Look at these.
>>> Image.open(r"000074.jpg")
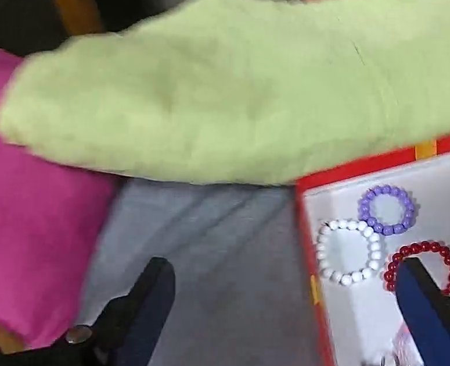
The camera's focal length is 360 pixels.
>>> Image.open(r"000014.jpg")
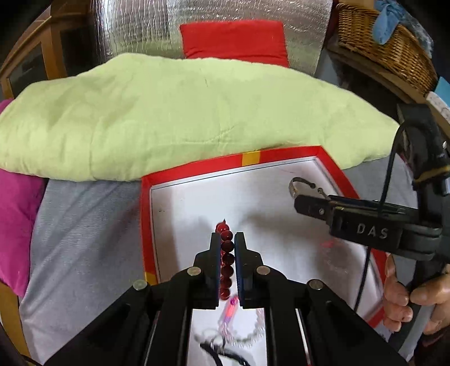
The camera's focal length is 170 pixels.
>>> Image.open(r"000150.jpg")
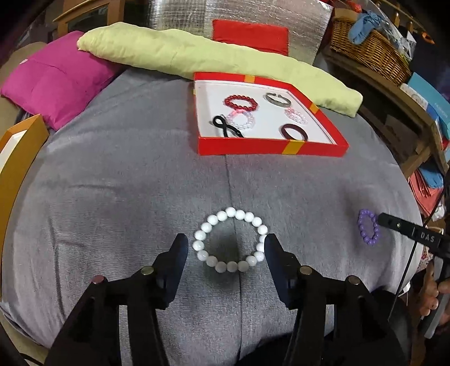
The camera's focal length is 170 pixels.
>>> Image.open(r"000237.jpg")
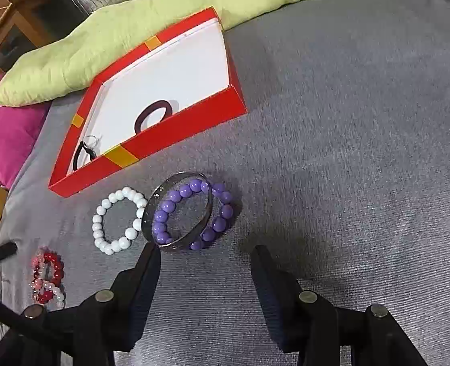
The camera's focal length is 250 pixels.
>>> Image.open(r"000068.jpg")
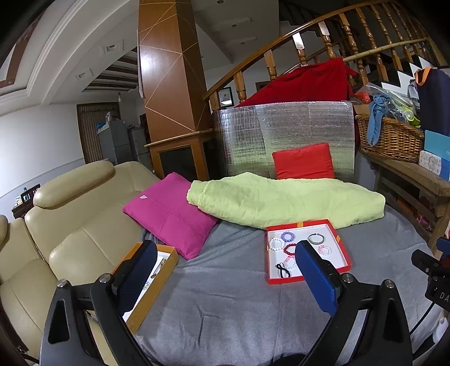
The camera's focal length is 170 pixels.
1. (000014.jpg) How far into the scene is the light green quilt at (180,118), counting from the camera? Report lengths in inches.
7
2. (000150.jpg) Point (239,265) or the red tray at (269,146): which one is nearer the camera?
point (239,265)
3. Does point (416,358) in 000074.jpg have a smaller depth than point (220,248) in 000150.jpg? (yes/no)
No
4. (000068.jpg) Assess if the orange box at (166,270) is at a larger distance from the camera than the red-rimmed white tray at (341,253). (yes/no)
Yes
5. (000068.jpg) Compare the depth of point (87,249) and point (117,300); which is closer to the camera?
point (117,300)
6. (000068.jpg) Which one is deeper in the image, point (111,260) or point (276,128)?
point (276,128)
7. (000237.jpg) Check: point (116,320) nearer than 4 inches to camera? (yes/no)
Yes
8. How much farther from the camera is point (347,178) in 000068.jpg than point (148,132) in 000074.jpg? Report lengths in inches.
27
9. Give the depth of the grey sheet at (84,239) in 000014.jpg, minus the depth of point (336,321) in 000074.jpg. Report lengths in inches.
-4
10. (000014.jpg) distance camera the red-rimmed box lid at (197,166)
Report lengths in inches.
8
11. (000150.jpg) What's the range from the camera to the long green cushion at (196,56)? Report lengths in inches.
12
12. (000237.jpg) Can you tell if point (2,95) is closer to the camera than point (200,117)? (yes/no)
No
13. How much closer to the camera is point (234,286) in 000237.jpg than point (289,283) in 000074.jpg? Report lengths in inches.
7
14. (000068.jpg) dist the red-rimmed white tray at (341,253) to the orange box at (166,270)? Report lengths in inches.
24
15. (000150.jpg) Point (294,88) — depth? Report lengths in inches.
15
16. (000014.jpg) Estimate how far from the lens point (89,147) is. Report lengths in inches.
5
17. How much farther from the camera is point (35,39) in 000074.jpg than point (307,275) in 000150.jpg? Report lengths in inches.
26
